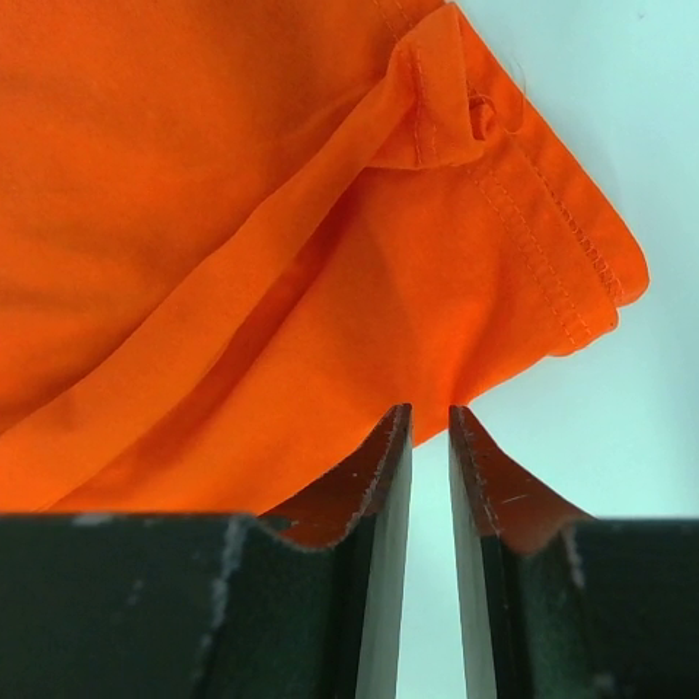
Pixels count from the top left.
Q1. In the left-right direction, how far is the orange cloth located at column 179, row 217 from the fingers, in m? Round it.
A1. Left by 0.09 m

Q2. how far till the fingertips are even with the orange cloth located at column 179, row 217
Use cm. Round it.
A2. 8 cm

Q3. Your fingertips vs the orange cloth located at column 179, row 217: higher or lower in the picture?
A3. Lower

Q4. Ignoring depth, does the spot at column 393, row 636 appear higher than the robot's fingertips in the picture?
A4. No

